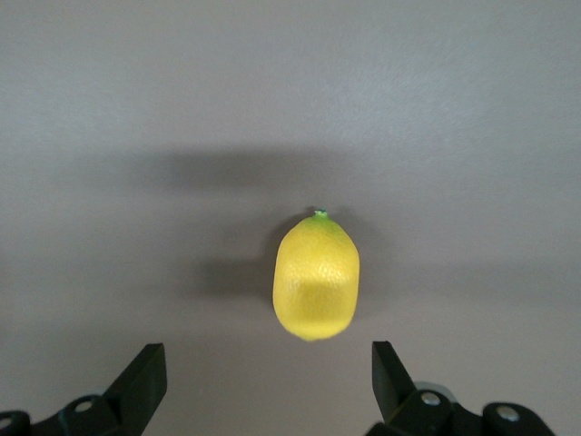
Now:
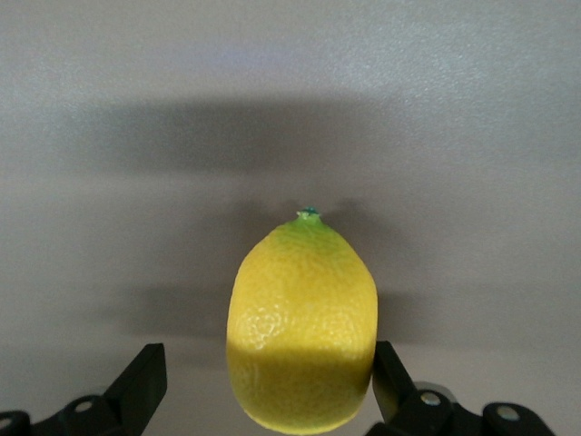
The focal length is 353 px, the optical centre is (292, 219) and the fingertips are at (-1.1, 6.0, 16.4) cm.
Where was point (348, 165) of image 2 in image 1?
[342, 186]
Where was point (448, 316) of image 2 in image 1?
[413, 279]
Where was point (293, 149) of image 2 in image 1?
[308, 176]
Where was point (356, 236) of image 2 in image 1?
[346, 227]
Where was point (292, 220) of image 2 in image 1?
[312, 215]
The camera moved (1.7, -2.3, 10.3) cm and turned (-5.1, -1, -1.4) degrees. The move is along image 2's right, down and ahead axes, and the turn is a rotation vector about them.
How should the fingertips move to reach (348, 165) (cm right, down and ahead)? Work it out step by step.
In image 1: (342, 186)
Lens distortion: small
Without the rotation = (342, 186) rotated by (5.1, 1, 1.4) degrees = (350, 155)
Shift in y = 155 − 165 = -10 px
Pixels from centre = 155 − 219 = -64 px
Depth = (focal length × move down − pixels from centre × move ahead) ÷ shift = (353 × (-2.3) − (-64) × 10.3) ÷ (-10) = (-811.9 − (-659.2)) ÷ (-10) = -152.7 ÷ (-10) = 15.3 cm
Right of the camera = (x − centre x) × depth ÷ focal length = (348 − 292) × 15.3 ÷ 353 = 2.4 cm
Down from the camera = (y − centre y) × depth ÷ focal length = (165 − 219) × 15.3 ÷ 353 = -2.3 cm
From the fingertips = (right, down, depth) − fingertips = (2.4, -2.3, 15.3) − (-1.1, 6.0, 16.4) = (3.5, -8.3, -1.1) cm
Would closing now pinch that exact spot? no
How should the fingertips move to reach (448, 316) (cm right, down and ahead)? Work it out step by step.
In image 1: (413, 279)
Lens distortion: small
Without the rotation = (413, 279) rotated by (5.1, 1, 1.4) degrees = (417, 250)
Shift in y = 250 − 316 = -66 px
Pixels from centre = 250 − 219 = 31 px
Depth = (focal length × move down − pixels from centre × move ahead) ÷ shift = (353 × (-2.3) − 31 × 10.3) ÷ (-66) = (-811.9 − 319.3) ÷ (-66) = -1131.2 ÷ (-66) = 17.1 cm
Right of the camera = (x − centre x) × depth ÷ focal length = (448 − 292) × 17.1 ÷ 353 = 7.6 cm
Down from the camera = (y − centre y) × depth ÷ focal length = (316 − 219) × 17.1 ÷ 353 = 4.7 cm
From the fingertips = (right, down, depth) − fingertips = (7.6, 4.7, 17.1) − (-1.1, 6.0, 16.4) = (8.7, -1.3, 0.7) cm
Would closing now pinch that exact spot? no
